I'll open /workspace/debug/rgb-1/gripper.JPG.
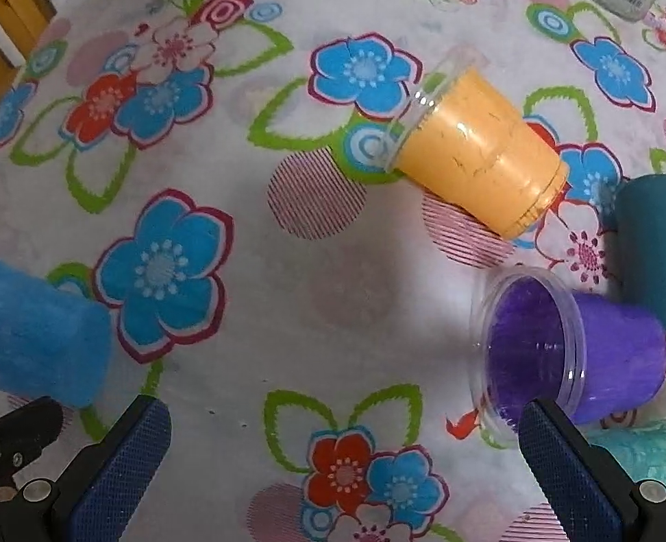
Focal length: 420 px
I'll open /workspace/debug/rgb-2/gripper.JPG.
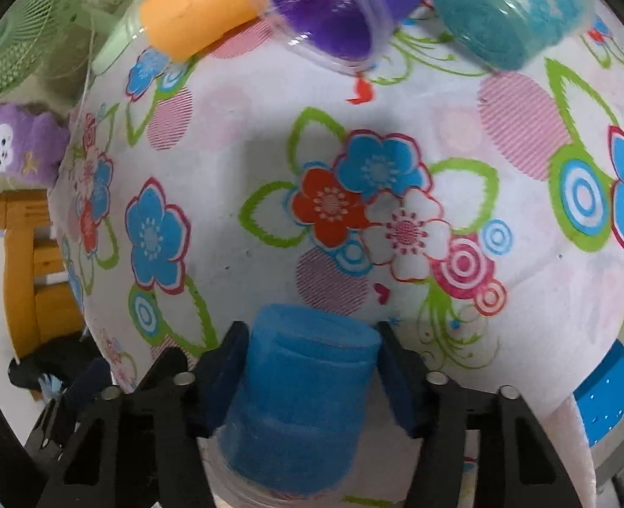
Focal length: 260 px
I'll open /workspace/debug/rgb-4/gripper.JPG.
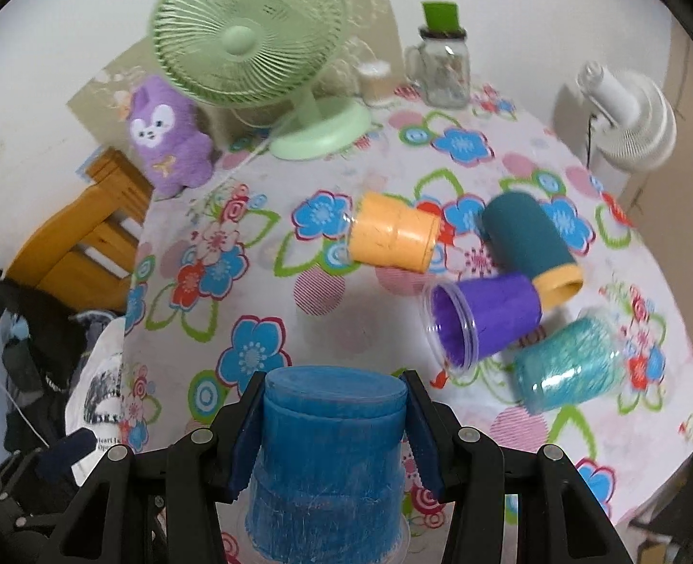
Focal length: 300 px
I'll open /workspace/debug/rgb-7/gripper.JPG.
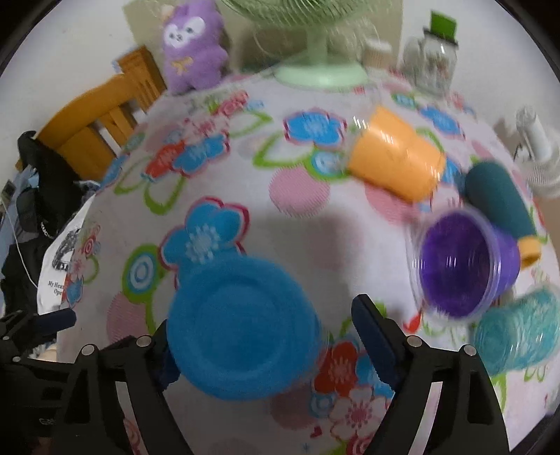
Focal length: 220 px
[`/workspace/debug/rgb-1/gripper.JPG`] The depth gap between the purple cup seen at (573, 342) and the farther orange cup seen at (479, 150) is 5 centimeters.
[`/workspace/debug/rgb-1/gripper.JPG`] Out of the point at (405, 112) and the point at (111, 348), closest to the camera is the point at (111, 348).
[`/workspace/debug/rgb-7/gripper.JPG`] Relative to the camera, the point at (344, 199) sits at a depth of 18 centimeters.
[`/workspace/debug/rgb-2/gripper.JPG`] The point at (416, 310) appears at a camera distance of 12 centimeters.
